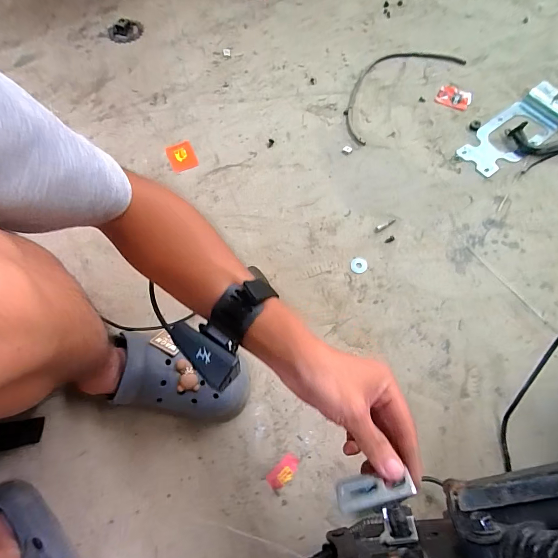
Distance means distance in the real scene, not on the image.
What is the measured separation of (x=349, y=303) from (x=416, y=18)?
0.753m

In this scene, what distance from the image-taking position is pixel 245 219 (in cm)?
61.2

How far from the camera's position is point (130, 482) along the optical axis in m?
0.456

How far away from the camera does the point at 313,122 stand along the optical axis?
694mm

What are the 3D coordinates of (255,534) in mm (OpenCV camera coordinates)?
(-30, 328, 428)

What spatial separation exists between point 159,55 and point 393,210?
0.628 metres

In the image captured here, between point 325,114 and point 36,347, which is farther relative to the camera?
point 325,114

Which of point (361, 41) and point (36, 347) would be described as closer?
point (36, 347)

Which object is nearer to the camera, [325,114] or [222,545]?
[222,545]

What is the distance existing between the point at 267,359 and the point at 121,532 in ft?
1.147

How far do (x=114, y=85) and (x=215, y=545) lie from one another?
85.4 centimetres

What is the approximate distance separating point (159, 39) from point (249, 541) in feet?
3.260

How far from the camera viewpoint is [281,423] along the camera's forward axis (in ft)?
1.560

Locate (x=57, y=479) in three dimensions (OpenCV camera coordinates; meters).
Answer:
(-0.302, 0.274, 0.456)

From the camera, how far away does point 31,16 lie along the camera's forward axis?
794mm

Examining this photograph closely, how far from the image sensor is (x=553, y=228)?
1.918 ft

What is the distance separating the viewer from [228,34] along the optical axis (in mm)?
779

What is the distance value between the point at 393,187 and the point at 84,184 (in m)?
0.535

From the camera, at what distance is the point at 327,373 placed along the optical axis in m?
0.278

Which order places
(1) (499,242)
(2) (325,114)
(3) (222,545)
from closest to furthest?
(3) (222,545) → (1) (499,242) → (2) (325,114)

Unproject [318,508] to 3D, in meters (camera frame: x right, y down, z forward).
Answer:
(0.051, 0.300, 0.436)

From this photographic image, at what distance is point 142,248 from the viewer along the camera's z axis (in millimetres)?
302

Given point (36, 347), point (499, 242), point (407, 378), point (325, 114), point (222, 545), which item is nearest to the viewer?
point (36, 347)
